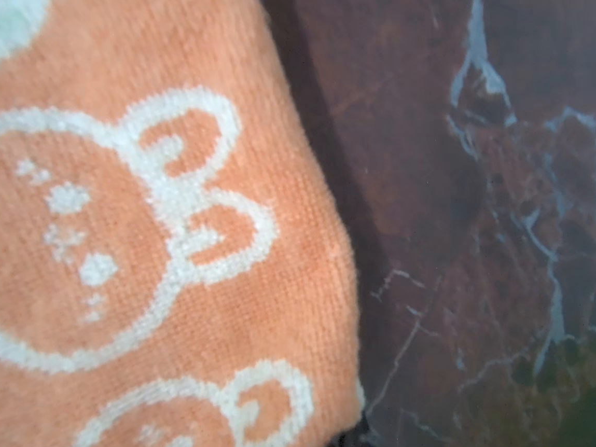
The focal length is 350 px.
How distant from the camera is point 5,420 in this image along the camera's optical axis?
8.1 cm

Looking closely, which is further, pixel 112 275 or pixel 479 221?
pixel 479 221

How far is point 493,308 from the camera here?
10.5 cm

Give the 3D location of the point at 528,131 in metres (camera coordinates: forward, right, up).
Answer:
(0.100, 0.072, 0.026)

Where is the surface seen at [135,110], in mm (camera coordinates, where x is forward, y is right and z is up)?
(77, -33, 22)

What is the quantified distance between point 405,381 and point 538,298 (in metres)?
0.05

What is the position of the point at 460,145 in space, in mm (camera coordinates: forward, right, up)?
(97, 48, 21)

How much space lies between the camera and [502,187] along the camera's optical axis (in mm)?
101

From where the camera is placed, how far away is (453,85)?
0.10m

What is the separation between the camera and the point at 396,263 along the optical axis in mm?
98

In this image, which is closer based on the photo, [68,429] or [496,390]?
[68,429]

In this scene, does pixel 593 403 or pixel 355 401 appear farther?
pixel 593 403

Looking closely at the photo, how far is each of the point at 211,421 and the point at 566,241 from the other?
117mm

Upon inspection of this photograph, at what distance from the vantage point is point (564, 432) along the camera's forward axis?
4.54 inches

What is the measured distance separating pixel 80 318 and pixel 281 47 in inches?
2.86

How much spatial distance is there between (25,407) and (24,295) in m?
0.02

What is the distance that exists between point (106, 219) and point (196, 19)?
4.3 cm

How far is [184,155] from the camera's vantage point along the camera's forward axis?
7.8cm

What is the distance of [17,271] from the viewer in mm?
79

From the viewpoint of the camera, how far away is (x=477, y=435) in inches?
4.29
